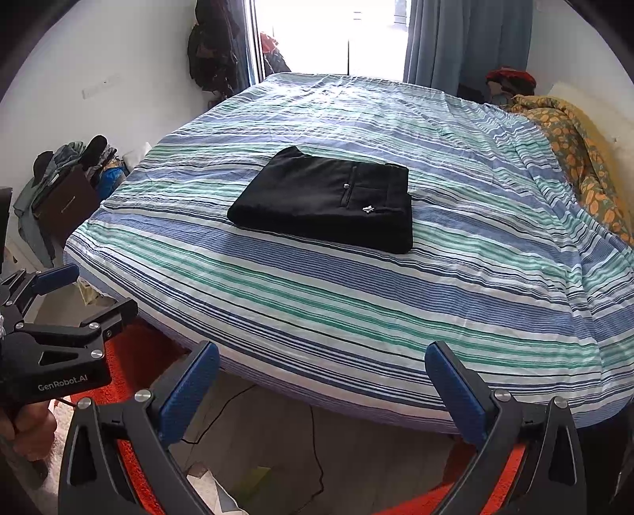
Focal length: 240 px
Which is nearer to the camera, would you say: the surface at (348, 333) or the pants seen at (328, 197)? the surface at (348, 333)
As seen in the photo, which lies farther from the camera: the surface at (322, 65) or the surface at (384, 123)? the surface at (322, 65)
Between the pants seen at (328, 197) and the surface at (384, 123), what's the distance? 565 millimetres
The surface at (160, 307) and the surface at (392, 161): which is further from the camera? the surface at (392, 161)
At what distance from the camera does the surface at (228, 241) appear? 413 millimetres
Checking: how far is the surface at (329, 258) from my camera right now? 382 millimetres
